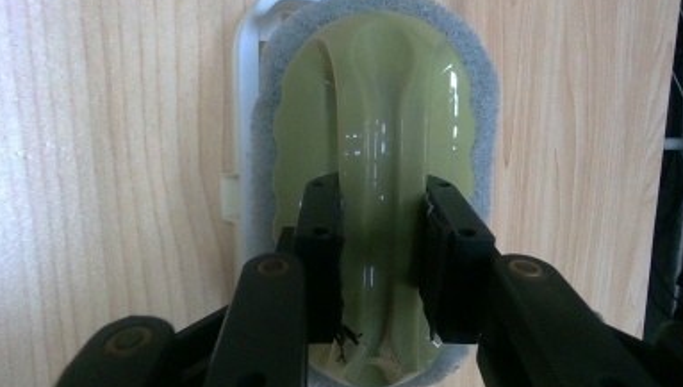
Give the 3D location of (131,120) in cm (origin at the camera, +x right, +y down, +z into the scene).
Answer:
(-7.5, -2.6, 13.7)

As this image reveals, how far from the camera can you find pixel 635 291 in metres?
0.330

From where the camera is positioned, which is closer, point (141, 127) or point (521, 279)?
point (521, 279)

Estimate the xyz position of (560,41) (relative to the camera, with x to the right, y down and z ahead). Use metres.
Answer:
(0.137, -0.095, 0.241)

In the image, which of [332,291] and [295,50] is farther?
[295,50]

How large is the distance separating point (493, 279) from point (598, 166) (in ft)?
0.857

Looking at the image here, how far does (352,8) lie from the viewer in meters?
0.107

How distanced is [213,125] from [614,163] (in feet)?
0.945

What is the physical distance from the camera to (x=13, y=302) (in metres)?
0.127

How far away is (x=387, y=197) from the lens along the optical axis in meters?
0.090

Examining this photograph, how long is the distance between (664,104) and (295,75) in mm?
345

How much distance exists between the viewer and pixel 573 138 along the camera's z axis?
260mm

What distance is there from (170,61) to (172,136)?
0.027 m

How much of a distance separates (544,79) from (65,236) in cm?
26.0

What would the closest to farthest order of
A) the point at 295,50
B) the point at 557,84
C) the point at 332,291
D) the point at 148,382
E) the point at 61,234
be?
1. the point at 148,382
2. the point at 332,291
3. the point at 295,50
4. the point at 61,234
5. the point at 557,84

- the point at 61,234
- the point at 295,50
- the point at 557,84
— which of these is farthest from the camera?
the point at 557,84

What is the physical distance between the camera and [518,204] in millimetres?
242

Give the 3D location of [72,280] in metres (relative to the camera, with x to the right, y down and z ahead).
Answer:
(-0.095, 0.031, 0.135)

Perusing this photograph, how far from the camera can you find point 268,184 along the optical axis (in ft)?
0.387

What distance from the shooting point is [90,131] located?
0.131 m

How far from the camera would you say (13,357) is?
0.425ft

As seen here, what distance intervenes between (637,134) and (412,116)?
29.6 cm
